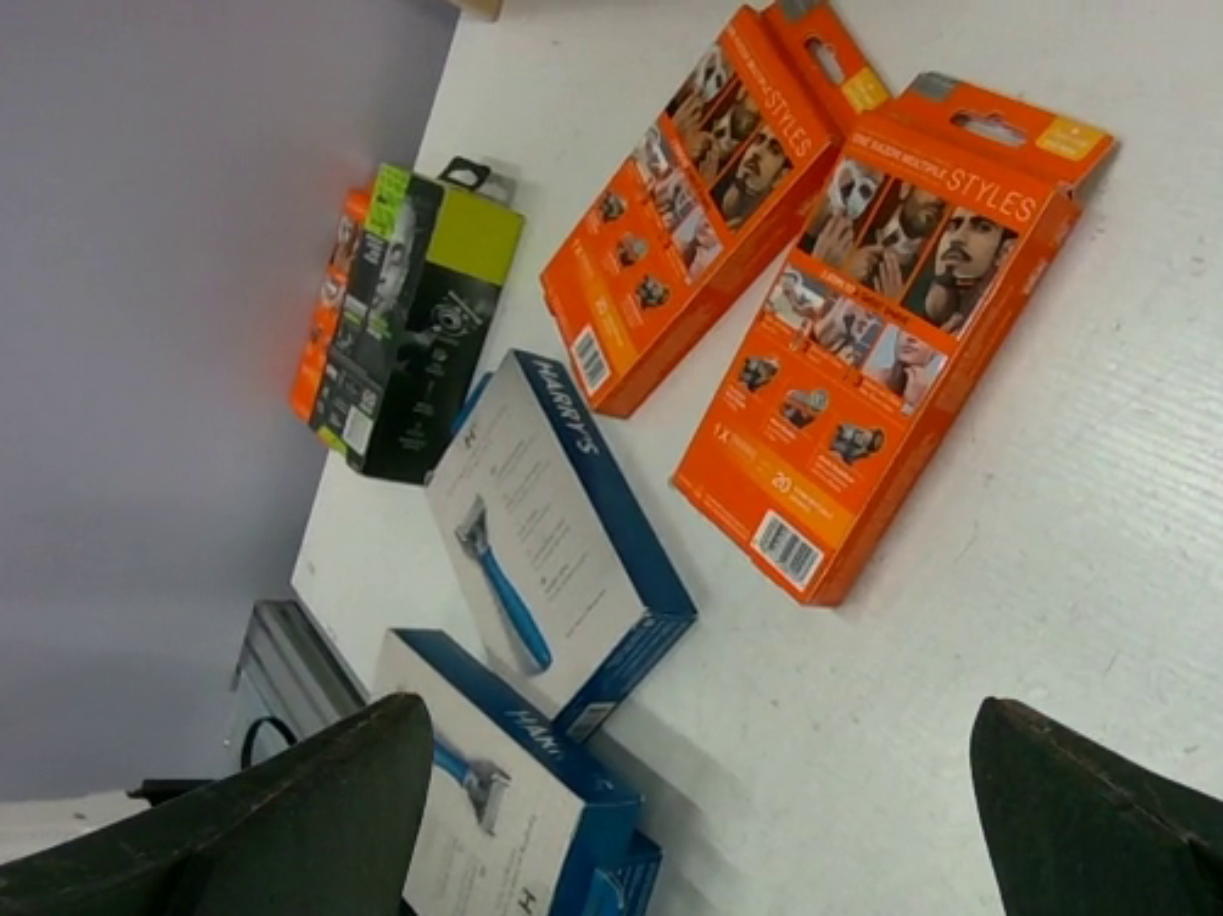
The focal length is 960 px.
Looking at this picture, how long is the orange pack at pixel <946, 208>?
0.196 meters
Is it the orange pack at pixel <946, 208> or the blue razor at pixel <471, 534> that's closer to the camera?
The orange pack
